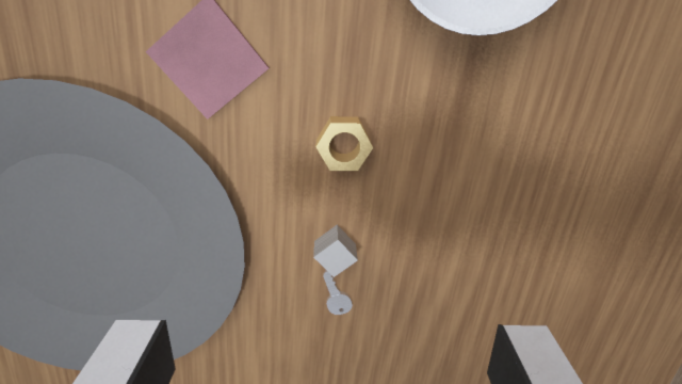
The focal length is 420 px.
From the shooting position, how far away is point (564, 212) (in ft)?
1.05

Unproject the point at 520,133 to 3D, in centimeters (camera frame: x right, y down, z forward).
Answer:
(12.4, -4.0, 29.2)

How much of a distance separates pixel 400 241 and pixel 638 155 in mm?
180

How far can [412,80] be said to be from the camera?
10.84 inches

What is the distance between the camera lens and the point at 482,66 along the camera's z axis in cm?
27.3

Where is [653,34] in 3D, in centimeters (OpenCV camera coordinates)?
(19.8, -9.9, 26.8)

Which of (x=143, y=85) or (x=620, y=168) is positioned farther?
(x=620, y=168)

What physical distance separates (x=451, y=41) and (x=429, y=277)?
0.18 meters

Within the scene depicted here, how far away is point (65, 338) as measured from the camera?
339 mm

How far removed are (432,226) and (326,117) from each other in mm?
115

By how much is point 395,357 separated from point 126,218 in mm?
249

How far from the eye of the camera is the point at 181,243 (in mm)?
314

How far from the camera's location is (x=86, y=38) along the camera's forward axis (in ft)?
0.85

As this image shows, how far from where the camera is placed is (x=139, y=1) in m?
0.25

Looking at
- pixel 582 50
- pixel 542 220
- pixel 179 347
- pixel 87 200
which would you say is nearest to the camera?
pixel 582 50

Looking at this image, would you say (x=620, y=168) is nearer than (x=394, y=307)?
Yes

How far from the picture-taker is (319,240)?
317mm
